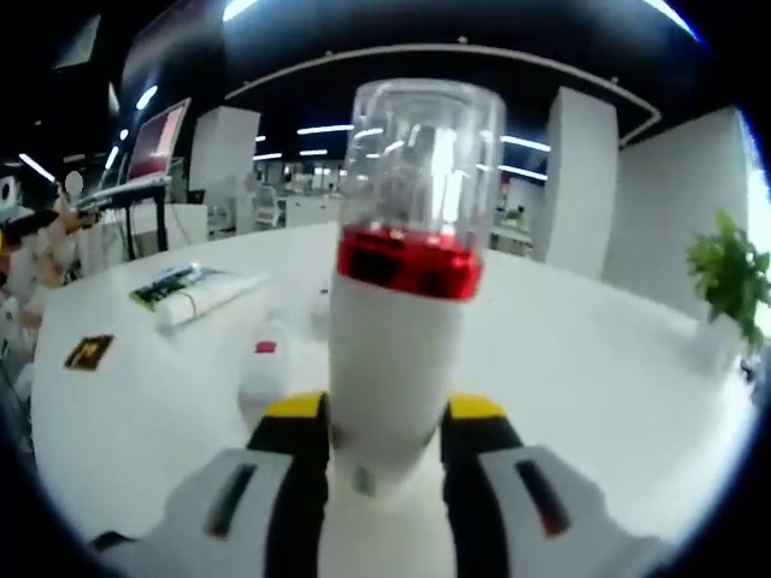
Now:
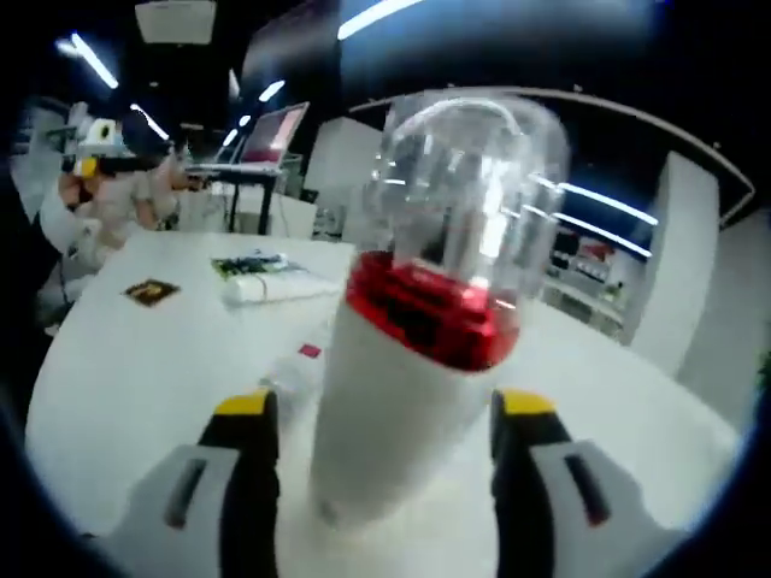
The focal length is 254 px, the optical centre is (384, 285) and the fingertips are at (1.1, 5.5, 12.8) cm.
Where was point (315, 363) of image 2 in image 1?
[277, 356]
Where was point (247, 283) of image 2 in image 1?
[176, 304]
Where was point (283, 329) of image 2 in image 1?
[225, 337]
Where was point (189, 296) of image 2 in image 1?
[125, 341]
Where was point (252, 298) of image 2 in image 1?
[183, 318]
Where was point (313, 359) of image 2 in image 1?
[274, 354]
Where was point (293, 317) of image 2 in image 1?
[225, 323]
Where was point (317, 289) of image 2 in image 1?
[235, 290]
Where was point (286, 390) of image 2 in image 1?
[262, 395]
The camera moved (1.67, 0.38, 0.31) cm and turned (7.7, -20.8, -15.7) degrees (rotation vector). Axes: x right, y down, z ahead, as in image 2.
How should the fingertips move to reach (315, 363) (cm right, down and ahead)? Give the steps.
Match in image 1: (277, 356)
Lens distortion: too large to triangulate
Estimated depth ≈ 16.5 cm
Right of the camera ≈ -4.8 cm
Down from the camera ≈ 5.4 cm
From the fingertips = (right, down, depth) - fingertips = (-4.8, 5.4, 16.5) - (1.1, 5.5, 12.8) = (-5.9, -0.1, 3.7) cm
Between the fingers? no
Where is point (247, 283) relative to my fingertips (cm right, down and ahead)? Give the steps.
Match in image 1: (176, 304)
Lens distortion: too large to triangulate
Estimated depth ≈ 25.9 cm
Right of the camera ≈ -15.7 cm
Down from the camera ≈ -0.2 cm
From the fingertips = (right, down, depth) - fingertips = (-15.7, -0.2, 25.9) - (1.1, 5.5, 12.8) = (-16.8, -5.7, 13.1) cm
Between the fingers? no
